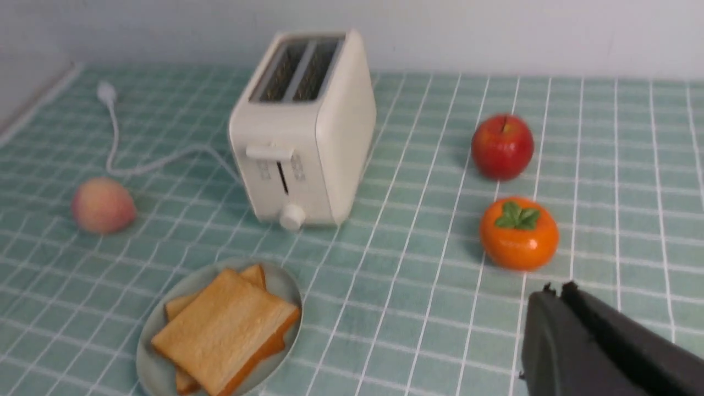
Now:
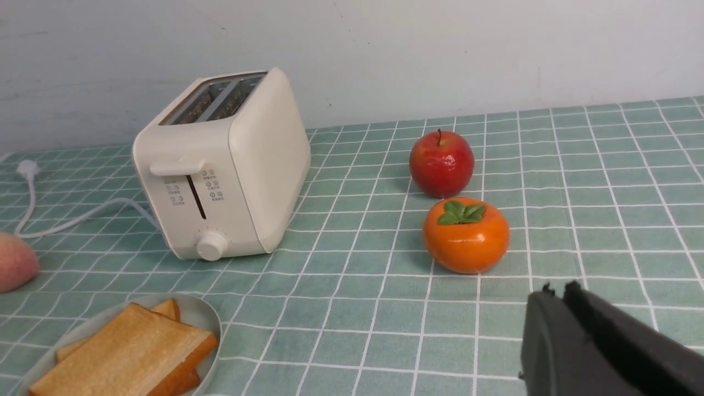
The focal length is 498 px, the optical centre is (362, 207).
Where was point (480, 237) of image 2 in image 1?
[532, 244]
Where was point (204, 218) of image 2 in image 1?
[287, 193]
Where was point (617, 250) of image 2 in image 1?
[653, 262]
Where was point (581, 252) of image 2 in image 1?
[619, 261]
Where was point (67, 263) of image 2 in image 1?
[159, 207]
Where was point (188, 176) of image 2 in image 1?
[278, 161]
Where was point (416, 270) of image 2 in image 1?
[469, 260]
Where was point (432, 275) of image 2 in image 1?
[483, 267]
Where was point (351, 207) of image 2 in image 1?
[412, 178]
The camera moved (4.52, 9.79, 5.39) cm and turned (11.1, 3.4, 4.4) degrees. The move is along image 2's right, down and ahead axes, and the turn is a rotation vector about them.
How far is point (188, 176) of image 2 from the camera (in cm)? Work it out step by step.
Match in image 1: (278, 161)
Lens distortion: small
With the camera's turn undone = (278, 161) rotated by (-11.1, -3.4, -4.4) degrees = (247, 266)
Parallax in y = 266 − 176 = 90 px
Pixels from centre = 266 − 207 = 59 px
Depth = (focal length × move down − pixels from centre × move ahead) / parallax = (498 × 9.79 − 59 × 5.39) / 90 = (4875.42 − 318.01) / 90 = 4557.41 / 90 = 50.6 cm
